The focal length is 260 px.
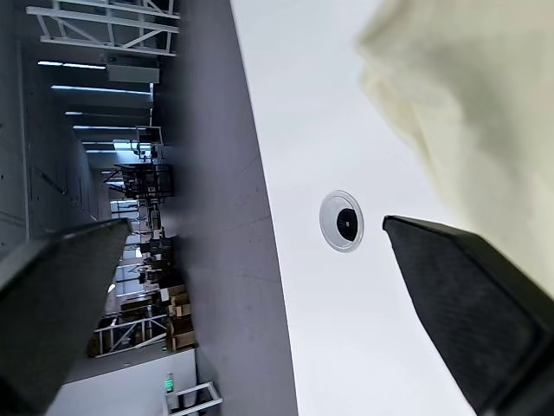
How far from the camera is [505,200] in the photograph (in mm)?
140

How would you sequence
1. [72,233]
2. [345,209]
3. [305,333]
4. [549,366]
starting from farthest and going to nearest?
[305,333] → [345,209] → [72,233] → [549,366]

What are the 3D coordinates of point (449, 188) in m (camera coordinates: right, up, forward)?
(0.111, 0.020, 0.168)

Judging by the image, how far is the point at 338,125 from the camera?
10.15 inches

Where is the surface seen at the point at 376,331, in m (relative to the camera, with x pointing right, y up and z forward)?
(0.092, -0.103, 0.242)

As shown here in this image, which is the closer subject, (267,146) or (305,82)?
(305,82)

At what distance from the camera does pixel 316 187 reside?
0.993 ft

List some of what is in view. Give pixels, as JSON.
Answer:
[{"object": "small green lit sign", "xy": [168, 381]}]

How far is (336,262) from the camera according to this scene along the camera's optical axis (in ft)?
0.932

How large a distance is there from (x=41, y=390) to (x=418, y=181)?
8.38 inches

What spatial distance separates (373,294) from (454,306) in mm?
190

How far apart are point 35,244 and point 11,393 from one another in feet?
0.101

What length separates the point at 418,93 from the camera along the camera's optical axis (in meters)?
0.177

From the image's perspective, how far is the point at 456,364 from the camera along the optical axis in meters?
0.062

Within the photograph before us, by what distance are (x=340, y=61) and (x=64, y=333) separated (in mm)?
275

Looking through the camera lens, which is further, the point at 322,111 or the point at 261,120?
the point at 261,120

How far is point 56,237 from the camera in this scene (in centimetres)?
6.4

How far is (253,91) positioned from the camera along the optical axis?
43.0cm
